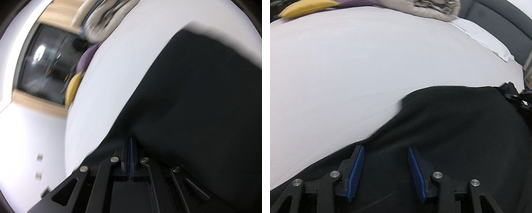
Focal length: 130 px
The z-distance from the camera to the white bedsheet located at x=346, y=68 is 20.3 centimeters.
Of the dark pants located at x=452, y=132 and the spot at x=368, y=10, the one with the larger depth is the spot at x=368, y=10.
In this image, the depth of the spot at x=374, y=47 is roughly 27.5 centimeters.
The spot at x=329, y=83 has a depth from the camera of 17.2 centimeters.
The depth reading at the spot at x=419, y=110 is 16.3 centimeters.
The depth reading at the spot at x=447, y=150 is 14.4 centimeters.
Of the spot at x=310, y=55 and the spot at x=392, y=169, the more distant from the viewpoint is the spot at x=310, y=55.
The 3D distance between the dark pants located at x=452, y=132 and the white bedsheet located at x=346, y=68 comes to 19.2 centimeters.
